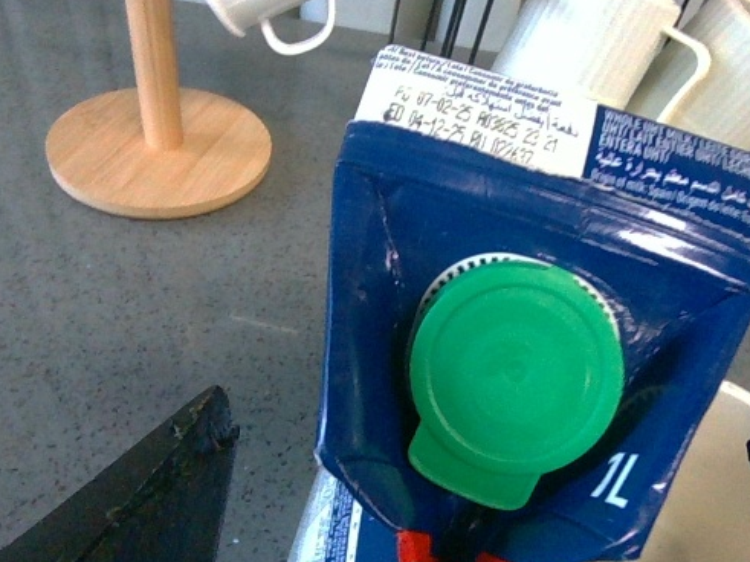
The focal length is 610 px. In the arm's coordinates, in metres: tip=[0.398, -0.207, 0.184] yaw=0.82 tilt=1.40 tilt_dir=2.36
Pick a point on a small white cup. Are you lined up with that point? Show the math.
Small white cup: pixel (588, 32)
Where the gripper would land if lowered straight down: (481, 396)
Gap right in the image ≈ 0.076 m
Gap up in the image ≈ 0.253 m
Image right, in the arm's axes = (cos(yaw), sin(yaw)) = (cos(0.82), sin(0.82)) = (0.682, 0.731)
Image up, in the arm's axes = (-sin(yaw), cos(yaw)) = (-0.731, 0.682)
Move = gap right × image right + gap up × image up = 0.076 × (0.682, 0.731) + 0.253 × (-0.731, 0.682) = (-0.133, 0.228) m
Target = tip + move = (0.398, -0.207) + (-0.133, 0.228) = (0.265, 0.021) m
Length of the move = √((-0.133)² + 0.228²) = 0.264 m
Lined up (within 0.02 m)? 0.264 ≥ 0.02, so no
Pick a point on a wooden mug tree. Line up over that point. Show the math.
Wooden mug tree: pixel (161, 150)
Where the gripper would land if lowered straight down: (481, 396)
Gap right in the image ≈ -0.144 m
Gap up in the image ≈ 0.262 m
Image right, in the arm's axes = (cos(yaw), sin(yaw)) = (cos(0.82), sin(0.82)) = (0.682, 0.731)
Image up, in the arm's axes = (-sin(yaw), cos(yaw)) = (-0.731, 0.682)
Move = gap right × image right + gap up × image up = -0.144 × (0.682, 0.731) + 0.262 × (-0.731, 0.682) = (-0.290, 0.073) m
Target = tip + move = (0.398, -0.207) + (-0.290, 0.073) = (0.108, -0.134) m
Length of the move = √((-0.290)² + 0.073²) = 0.299 m
Lined up before moving (within 0.02 m)? 0.299 ≥ 0.02, so no
